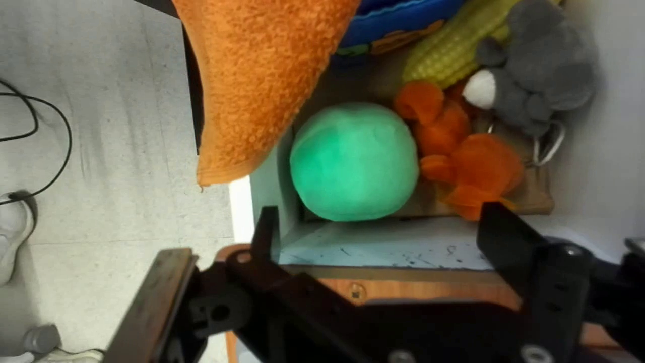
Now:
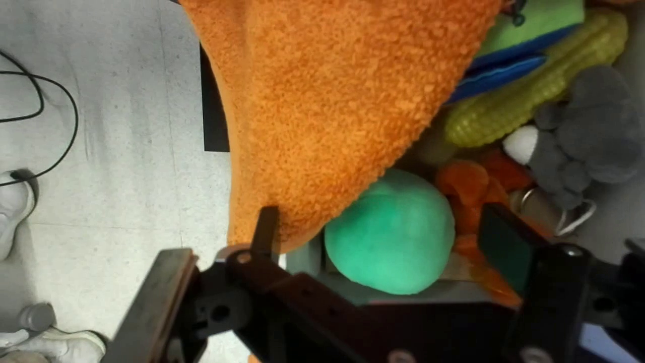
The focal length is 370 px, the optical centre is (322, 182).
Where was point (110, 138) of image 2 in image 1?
[104, 152]
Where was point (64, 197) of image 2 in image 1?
[62, 215]
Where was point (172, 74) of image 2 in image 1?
[160, 83]
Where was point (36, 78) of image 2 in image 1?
[28, 99]
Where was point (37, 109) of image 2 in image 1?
[32, 128]
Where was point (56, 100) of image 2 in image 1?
[49, 119]
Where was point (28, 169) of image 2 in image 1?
[26, 190]
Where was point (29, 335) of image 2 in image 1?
[34, 357]
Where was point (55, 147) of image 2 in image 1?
[51, 166]
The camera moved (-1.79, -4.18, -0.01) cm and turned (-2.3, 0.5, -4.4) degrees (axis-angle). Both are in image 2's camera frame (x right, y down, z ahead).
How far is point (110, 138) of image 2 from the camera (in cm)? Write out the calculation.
Match in image 1: (104, 152)
Lens distortion: small
With the camera's turn undone = (104, 152) rotated by (2.3, -0.5, 4.4) degrees = (102, 120)
Shift in y = 120 - 138 = -18 px
Pixels from centre = 120 - 182 = -62 px
Depth = (focal length * move down - pixels from centre * move ahead) / shift = (370 * (-4.18) - (-62) * (-0.01)) / (-18) = (-1546.6 - 0.62) / (-18) = -1547.22 / (-18) = 86.0 cm
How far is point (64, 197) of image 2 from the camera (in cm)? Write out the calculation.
Match in image 1: (62, 215)
Lens distortion: small
With the camera's turn undone = (62, 215) rotated by (2.3, -0.5, 4.4) degrees = (56, 180)
Shift in y = 180 - 197 = -17 px
Pixels from centre = 180 - 182 = -2 px
Depth = (focal length * move down - pixels from centre * move ahead) / shift = (370 * (-4.18) - (-2) * (-0.01)) / (-17) = (-1546.6 - 0.02) / (-17) = -1546.62 / (-17) = 91.0 cm
